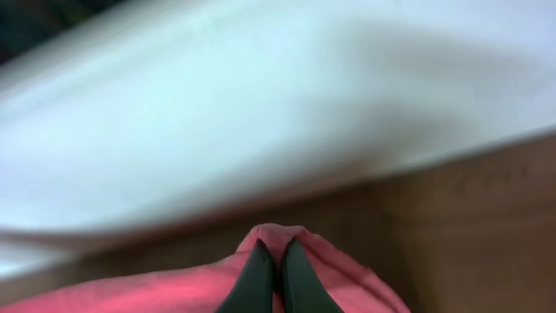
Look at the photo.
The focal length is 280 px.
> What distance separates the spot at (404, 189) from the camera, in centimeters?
45.5 cm
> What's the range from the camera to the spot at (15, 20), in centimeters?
28.4 cm
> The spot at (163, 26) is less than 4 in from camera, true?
no
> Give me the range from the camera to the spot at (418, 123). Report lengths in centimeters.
37.5 cm
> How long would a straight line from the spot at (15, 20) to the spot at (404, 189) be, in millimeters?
538 mm
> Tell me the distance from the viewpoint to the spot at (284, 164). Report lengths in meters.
0.419 m
